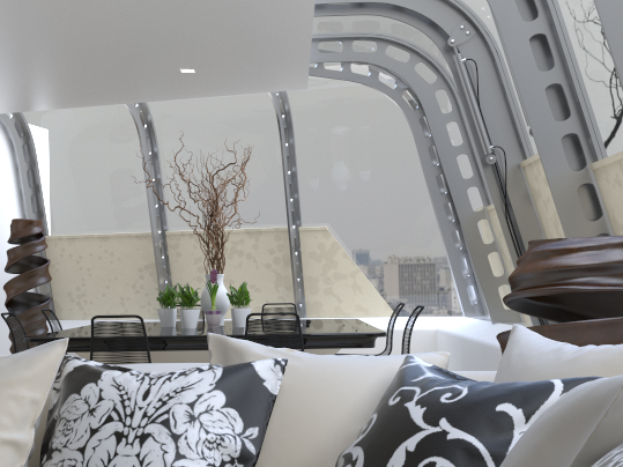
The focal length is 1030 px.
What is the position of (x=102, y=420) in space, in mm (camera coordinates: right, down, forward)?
(-459, 410, 2207)

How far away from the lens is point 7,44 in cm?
748

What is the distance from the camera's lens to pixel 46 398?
7.55ft

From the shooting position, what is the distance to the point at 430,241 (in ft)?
35.9

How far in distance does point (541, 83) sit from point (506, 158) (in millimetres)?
1483

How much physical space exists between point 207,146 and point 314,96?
4.42 ft

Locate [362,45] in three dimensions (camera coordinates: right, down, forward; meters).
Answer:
(0.45, -1.69, 9.47)

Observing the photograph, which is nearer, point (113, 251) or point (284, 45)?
point (284, 45)

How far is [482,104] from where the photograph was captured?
293 inches

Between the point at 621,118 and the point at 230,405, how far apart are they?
379 centimetres

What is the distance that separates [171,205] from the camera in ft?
37.6

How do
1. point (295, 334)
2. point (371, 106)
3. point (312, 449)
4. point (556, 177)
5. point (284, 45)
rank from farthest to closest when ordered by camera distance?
point (371, 106), point (284, 45), point (295, 334), point (556, 177), point (312, 449)

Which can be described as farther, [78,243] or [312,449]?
[78,243]

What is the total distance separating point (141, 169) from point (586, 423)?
404 inches

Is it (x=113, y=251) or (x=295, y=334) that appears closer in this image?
(x=295, y=334)

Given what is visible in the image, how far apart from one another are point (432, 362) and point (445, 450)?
23.8 inches

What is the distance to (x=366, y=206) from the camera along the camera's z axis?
11.0 m

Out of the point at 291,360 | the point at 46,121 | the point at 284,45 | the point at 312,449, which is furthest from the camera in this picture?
the point at 46,121

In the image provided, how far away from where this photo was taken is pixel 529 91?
5.99 m

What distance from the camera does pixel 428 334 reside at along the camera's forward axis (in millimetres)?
10556

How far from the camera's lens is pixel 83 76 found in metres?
8.70

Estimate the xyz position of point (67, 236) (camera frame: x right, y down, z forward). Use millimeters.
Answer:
(-2827, 29, 11719)

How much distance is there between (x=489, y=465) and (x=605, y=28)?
2996 mm
